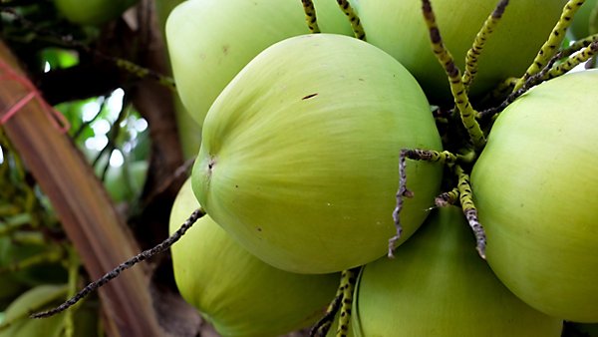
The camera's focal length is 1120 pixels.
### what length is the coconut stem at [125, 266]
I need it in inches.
6.5

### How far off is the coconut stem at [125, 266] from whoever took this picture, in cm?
90.9

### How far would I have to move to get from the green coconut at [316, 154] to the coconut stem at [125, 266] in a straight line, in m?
0.186

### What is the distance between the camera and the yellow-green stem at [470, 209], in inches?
32.3

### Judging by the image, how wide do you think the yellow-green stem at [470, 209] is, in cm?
1.0

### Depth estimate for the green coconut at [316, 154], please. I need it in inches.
33.7

